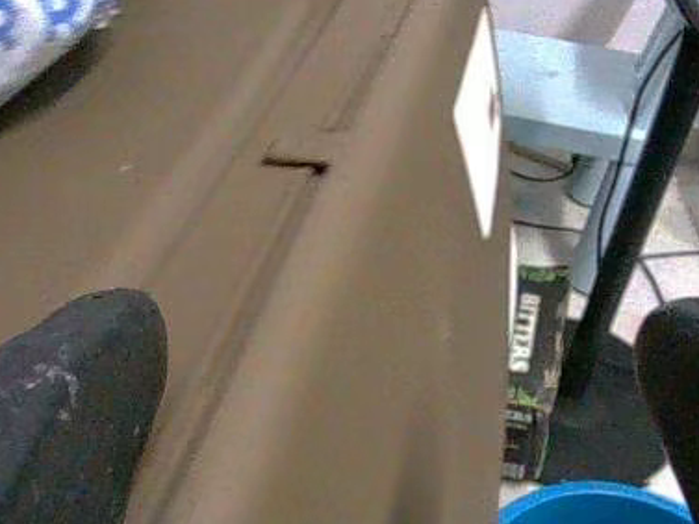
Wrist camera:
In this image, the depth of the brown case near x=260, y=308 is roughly 5 in.
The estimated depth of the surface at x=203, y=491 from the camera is 4 in.
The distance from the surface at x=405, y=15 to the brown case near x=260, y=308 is 5 in.
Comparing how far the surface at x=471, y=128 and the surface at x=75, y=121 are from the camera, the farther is the surface at x=471, y=128.
